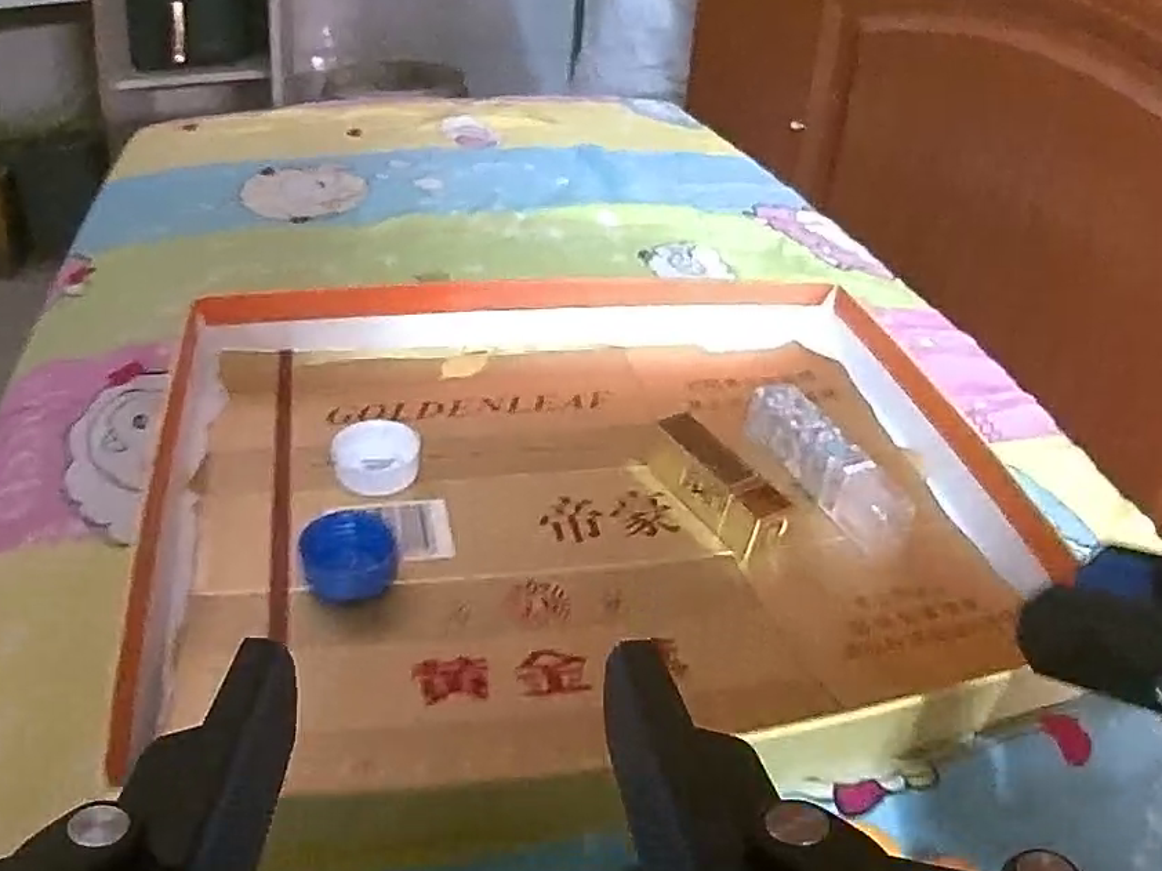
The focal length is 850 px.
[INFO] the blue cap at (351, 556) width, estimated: 29 millimeters
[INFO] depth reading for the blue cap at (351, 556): 256 millimeters
